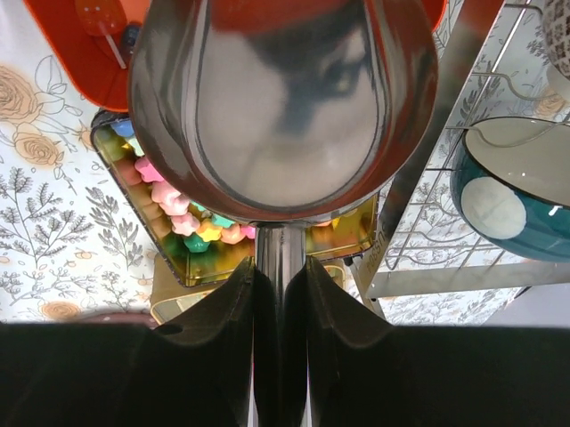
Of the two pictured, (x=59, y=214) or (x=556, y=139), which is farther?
(x=59, y=214)

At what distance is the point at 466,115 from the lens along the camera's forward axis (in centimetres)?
28.4

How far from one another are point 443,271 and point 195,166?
13.46 inches

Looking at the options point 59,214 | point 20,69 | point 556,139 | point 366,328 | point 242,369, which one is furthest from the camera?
point 59,214

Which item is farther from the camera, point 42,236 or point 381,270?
point 381,270

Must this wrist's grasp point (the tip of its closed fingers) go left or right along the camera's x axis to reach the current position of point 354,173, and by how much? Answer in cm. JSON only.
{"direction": "right", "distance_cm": 2.5}

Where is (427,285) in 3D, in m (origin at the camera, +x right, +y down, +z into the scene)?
(0.150, 0.072, 0.370)

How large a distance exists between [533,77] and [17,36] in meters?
0.353

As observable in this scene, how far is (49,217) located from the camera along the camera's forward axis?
0.291 meters

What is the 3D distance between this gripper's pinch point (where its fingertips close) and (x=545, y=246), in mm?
159

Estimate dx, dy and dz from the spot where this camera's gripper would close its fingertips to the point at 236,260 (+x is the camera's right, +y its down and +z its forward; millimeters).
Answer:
(-45, 21, 181)

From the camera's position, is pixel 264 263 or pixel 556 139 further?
pixel 556 139

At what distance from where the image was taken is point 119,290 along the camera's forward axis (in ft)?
1.237

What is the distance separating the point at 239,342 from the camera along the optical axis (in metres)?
0.089

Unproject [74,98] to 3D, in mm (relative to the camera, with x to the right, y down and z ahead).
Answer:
(-136, -77, 224)

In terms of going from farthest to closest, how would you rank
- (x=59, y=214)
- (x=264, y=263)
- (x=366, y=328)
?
1. (x=59, y=214)
2. (x=264, y=263)
3. (x=366, y=328)

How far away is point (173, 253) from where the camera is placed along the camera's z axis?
0.943 feet

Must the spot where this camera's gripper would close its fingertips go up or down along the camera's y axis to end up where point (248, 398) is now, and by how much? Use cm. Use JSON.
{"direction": "down", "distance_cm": 4.0}

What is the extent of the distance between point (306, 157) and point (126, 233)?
0.254 metres

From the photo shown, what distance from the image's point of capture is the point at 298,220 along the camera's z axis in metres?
0.120

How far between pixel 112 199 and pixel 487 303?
57.4cm

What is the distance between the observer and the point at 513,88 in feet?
0.897

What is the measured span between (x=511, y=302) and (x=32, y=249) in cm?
70.0

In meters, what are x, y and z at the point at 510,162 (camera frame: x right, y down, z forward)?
(0.169, -0.041, 0.260)

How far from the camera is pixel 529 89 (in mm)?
277

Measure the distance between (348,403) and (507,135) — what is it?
267mm

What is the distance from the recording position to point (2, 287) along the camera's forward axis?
1.126ft
